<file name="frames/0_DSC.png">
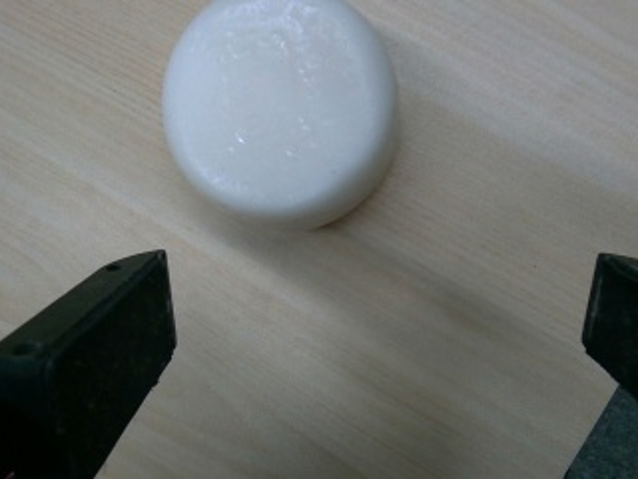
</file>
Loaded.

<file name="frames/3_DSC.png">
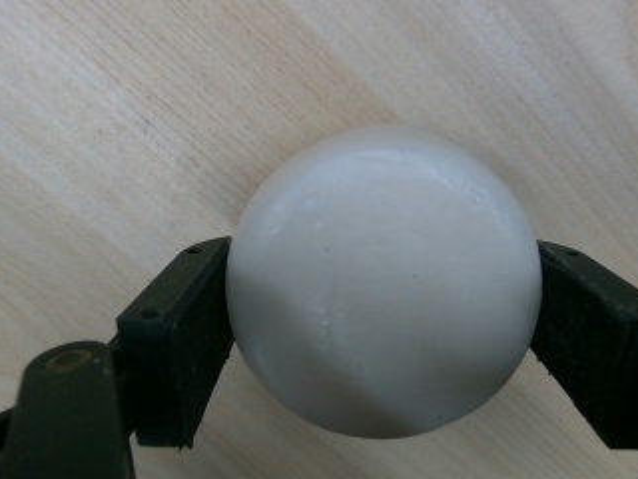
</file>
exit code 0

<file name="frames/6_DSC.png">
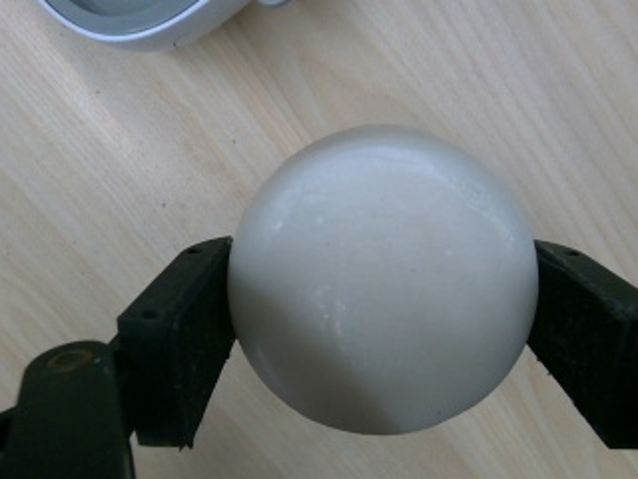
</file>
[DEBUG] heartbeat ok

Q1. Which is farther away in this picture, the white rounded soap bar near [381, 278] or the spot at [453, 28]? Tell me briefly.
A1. The spot at [453, 28], by depth.

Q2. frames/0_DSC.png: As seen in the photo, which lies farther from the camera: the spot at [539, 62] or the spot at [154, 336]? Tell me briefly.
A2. I'd go with the spot at [539, 62].

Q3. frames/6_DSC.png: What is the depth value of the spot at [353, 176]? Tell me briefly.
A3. Roughly 74 mm from the viewpoint.

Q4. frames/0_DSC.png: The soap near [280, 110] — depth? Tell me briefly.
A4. Its depth is about 111 mm.

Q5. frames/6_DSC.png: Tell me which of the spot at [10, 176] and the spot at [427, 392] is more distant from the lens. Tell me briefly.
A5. The spot at [10, 176] is the farther one.

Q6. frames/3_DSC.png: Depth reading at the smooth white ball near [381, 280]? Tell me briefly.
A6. Maybe 74 mm.

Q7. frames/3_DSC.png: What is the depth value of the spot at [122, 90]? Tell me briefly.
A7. Somewhere near 118 mm.

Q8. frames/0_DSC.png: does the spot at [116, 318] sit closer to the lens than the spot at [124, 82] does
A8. Yep

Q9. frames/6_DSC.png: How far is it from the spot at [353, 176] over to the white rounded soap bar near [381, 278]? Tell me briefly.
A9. About 18 mm, straight-line.

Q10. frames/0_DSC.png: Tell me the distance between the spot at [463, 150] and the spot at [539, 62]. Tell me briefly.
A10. ~36 mm

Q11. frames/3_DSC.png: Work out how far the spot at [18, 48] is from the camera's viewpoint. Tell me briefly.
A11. Its depth is about 116 mm.

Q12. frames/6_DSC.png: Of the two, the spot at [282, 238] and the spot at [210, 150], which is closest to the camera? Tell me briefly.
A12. The spot at [282, 238], it seems.

